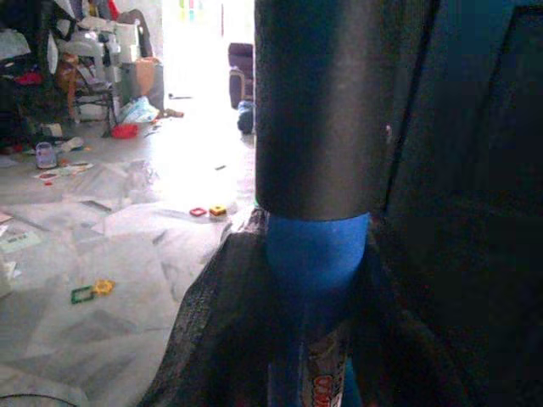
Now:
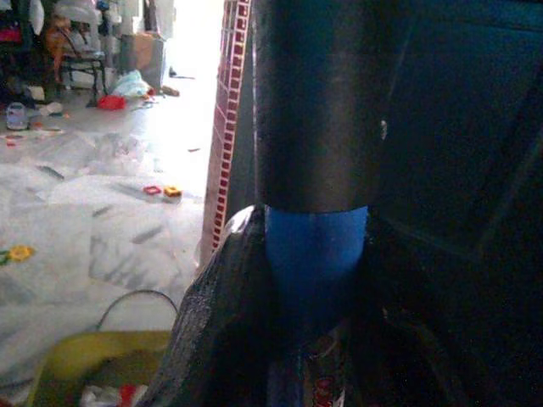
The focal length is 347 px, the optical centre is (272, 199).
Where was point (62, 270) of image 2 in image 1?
[148, 298]
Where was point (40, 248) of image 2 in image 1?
[118, 279]
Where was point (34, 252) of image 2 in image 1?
[115, 284]
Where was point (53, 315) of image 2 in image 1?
[158, 340]
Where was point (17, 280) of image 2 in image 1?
[111, 312]
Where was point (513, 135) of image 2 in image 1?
out of view
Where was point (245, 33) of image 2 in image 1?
hidden
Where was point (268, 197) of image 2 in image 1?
on the gripper
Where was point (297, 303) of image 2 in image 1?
on the gripper
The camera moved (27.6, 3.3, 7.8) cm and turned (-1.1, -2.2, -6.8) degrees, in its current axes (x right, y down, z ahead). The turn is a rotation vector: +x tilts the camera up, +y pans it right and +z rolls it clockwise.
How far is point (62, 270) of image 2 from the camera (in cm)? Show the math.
Same point in image 1: (148, 298)
Lens distortion: small
Without the rotation = (148, 298) rotated by (1.1, 2.2, 6.8) degrees = (153, 275)
Disparity in x = 153 - 62 = 91 px
Pixels from centre = 153 - 272 = -119 px
Depth = (focal length × move right - pixels from centre × move ahead) / disparity = (347 × 27.6 - (-119) × 7.8) / 91 = (9577.2 - (-928.2)) / 91 = 10505.4 / 91 = 115.4 cm
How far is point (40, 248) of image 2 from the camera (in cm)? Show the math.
Same point in image 1: (118, 279)
Lens distortion: small
Without the rotation = (118, 279) rotated by (1.1, 2.2, 6.8) degrees = (126, 253)
Disparity in x = 126 - 40 = 86 px
Pixels from centre = 126 - 272 = -146 px
Depth = (focal length × move right - pixels from centre × move ahead) / disparity = (347 × 27.6 - (-146) × 7.8) / 86 = (9577.2 - (-1138.8)) / 86 = 10716 / 86 = 124.6 cm
